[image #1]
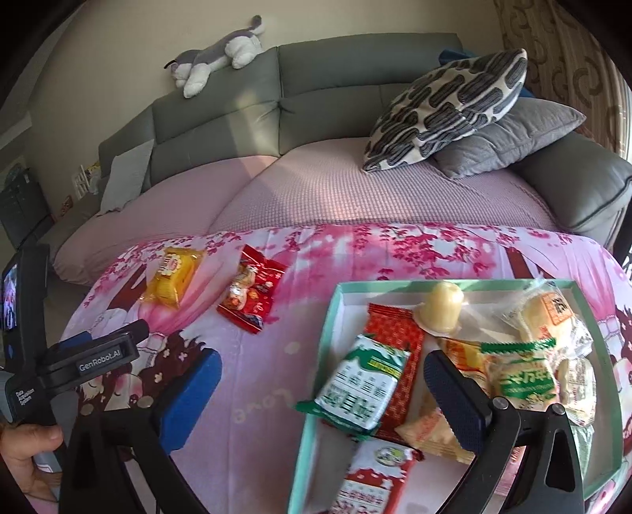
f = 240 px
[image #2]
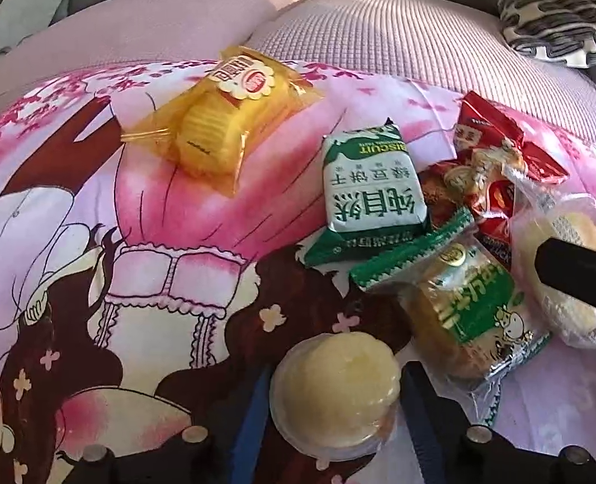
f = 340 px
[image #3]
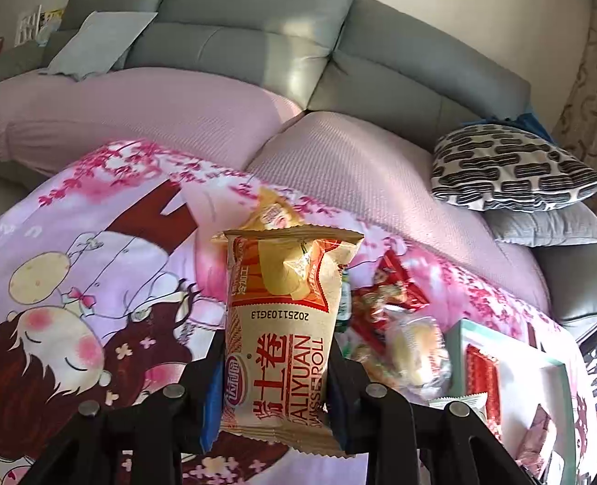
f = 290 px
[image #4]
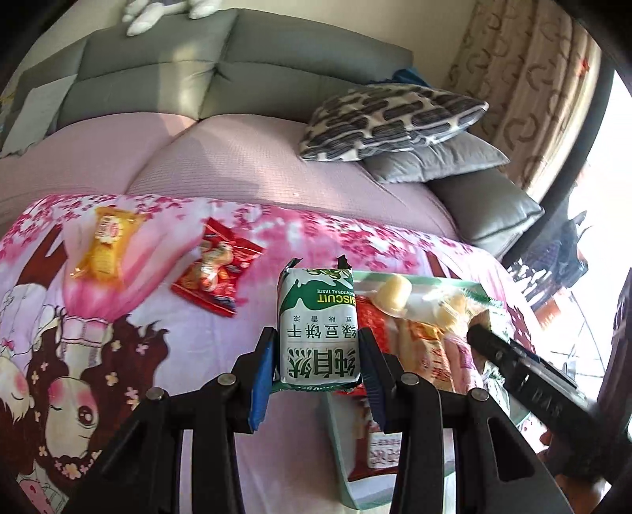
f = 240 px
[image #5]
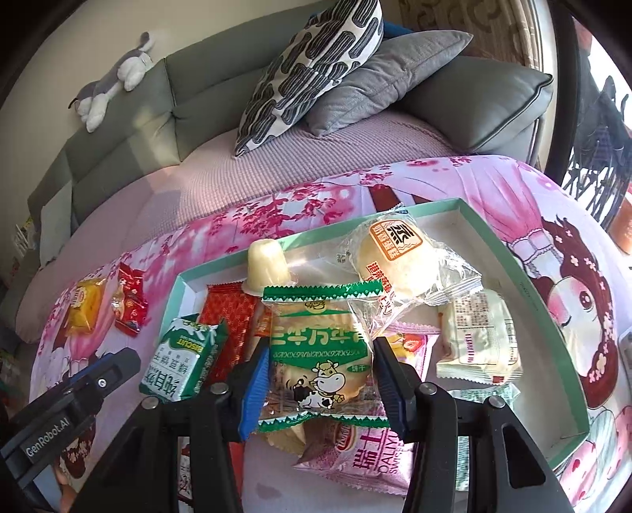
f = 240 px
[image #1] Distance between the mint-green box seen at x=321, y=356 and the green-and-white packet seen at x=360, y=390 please 0.049 meters
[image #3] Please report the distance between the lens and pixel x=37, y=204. 0.226 meters
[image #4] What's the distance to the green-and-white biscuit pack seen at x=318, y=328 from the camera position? 0.112 meters
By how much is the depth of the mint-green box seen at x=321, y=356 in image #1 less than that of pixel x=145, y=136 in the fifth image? 0.471 meters
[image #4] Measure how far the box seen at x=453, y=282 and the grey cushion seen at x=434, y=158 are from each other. 0.337 meters
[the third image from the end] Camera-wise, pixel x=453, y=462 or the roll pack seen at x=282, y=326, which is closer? pixel x=453, y=462
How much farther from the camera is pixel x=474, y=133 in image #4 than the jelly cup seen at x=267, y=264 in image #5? 0.613 meters
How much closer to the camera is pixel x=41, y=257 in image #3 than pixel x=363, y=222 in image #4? 0.201 meters
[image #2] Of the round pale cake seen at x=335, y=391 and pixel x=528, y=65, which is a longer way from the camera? pixel x=528, y=65
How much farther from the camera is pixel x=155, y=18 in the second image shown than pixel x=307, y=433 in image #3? 0.365 meters
